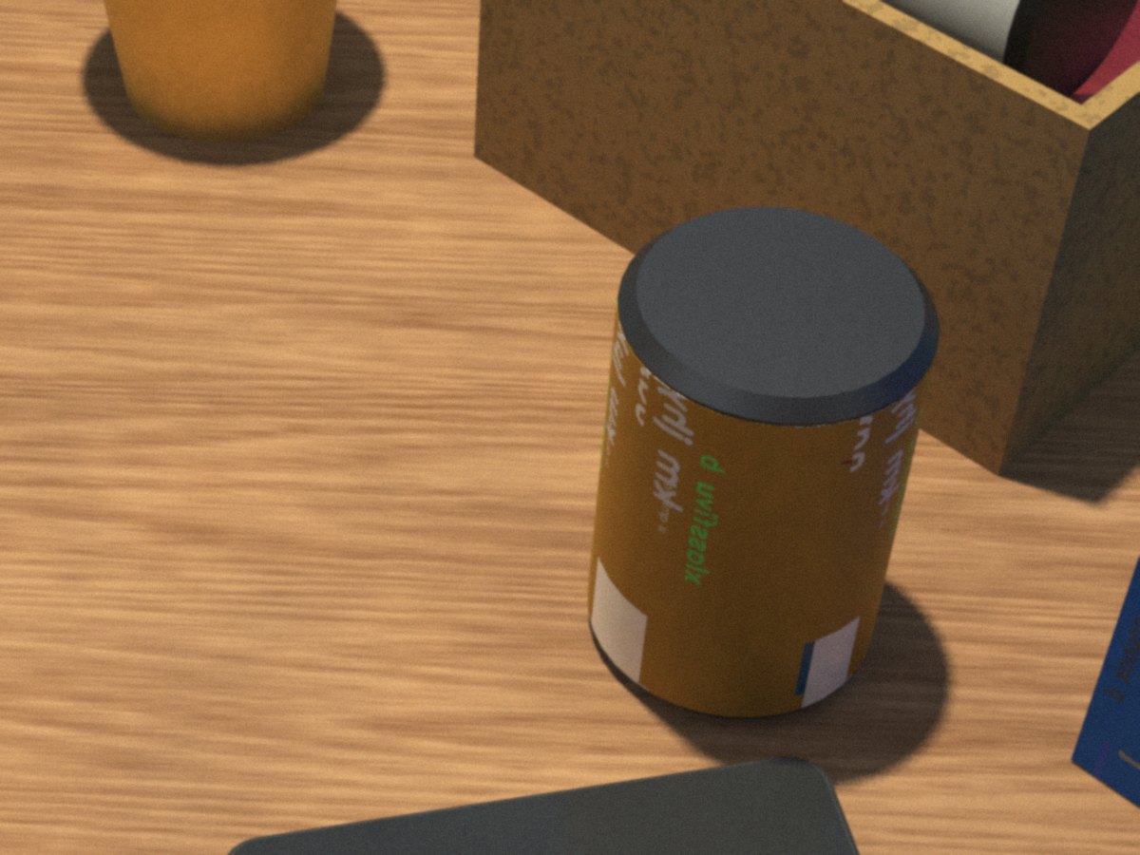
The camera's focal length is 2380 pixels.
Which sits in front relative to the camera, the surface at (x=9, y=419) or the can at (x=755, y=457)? can at (x=755, y=457)
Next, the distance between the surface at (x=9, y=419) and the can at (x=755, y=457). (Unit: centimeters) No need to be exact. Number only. 23
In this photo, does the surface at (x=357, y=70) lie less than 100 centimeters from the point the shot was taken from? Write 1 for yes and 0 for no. 1
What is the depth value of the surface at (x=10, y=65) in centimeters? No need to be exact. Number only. 77
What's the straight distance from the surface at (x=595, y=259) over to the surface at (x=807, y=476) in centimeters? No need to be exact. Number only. 20
